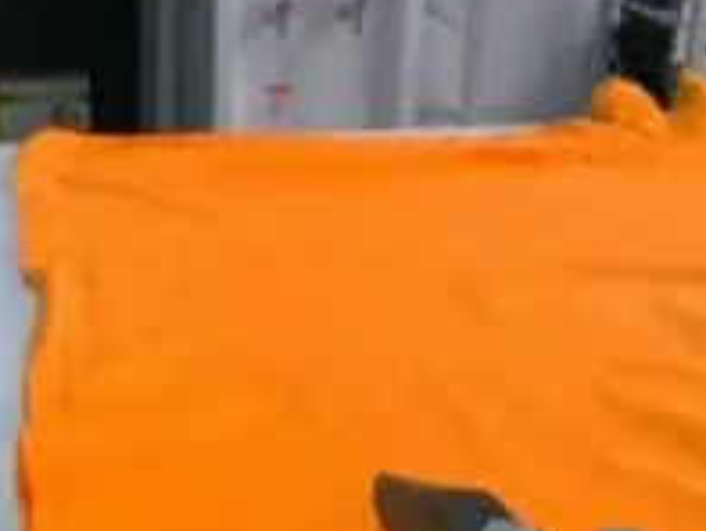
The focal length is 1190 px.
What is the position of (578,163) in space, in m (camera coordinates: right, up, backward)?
(0.114, 0.054, -0.655)

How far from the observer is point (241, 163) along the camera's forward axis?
24.92 inches

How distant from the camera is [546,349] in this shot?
17.84 inches

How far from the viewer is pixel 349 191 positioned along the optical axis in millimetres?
598

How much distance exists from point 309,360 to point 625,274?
0.160m

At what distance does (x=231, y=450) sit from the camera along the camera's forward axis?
1.210 feet

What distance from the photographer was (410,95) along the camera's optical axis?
1.702m

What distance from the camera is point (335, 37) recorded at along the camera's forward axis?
1.645 m

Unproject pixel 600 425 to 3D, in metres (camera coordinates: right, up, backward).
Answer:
(0.076, -0.051, -0.404)

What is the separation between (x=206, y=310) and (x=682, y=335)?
0.579ft

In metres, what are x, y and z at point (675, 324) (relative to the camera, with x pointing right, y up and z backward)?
(0.118, -0.022, -0.481)

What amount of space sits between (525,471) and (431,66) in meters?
1.719

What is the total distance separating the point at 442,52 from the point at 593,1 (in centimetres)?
27.3

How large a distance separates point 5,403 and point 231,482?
0.290ft

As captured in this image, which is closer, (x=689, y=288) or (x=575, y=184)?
(x=689, y=288)

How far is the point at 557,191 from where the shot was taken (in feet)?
2.007

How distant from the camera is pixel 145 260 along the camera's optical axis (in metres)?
0.500

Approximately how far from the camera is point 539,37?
209.9 cm

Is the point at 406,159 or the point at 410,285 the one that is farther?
the point at 406,159

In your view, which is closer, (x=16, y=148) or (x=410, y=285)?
(x=410, y=285)

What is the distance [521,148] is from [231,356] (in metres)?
0.292
